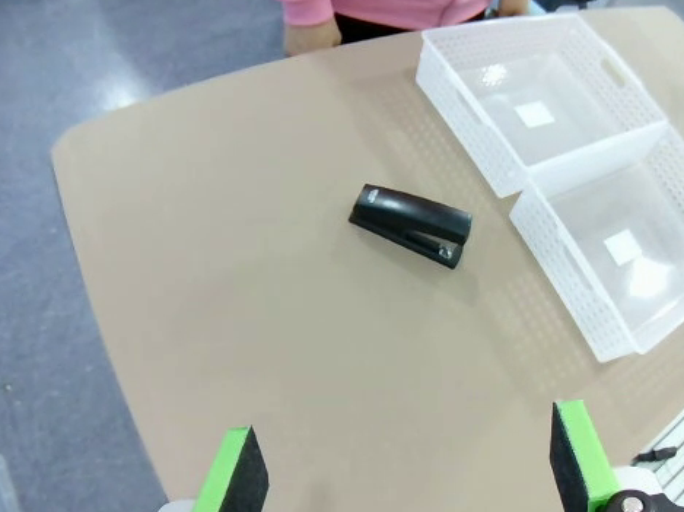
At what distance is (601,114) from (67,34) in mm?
2002

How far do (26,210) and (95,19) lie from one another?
0.924 metres

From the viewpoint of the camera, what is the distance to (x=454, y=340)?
49.8cm

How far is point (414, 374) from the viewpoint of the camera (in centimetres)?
47.7

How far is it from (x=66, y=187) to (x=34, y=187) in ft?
4.074

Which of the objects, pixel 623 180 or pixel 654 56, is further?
pixel 654 56

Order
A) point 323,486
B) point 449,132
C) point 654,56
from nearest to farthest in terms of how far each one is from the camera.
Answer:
point 323,486, point 449,132, point 654,56

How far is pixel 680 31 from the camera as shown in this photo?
887mm

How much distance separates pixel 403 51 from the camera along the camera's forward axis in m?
0.666

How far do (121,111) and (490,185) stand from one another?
1.415 feet

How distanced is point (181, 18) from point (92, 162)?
169.1cm

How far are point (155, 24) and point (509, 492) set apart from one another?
206.6 cm

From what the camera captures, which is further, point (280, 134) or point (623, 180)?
point (623, 180)

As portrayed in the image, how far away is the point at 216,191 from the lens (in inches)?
20.82

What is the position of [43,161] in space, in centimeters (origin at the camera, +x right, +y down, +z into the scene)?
(-99.7, -32.5, 155.9)

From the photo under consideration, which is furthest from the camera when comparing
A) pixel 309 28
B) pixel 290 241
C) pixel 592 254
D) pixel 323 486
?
pixel 309 28

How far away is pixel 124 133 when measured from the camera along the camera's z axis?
1.784ft

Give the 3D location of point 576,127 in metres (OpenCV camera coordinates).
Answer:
(0.319, -0.178, 0.661)

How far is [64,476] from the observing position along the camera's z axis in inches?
45.45

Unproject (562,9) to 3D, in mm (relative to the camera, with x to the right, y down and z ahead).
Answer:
(824, -941, 1739)

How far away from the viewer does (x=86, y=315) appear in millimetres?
1364

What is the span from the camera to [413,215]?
19.54 inches

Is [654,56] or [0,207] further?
[0,207]
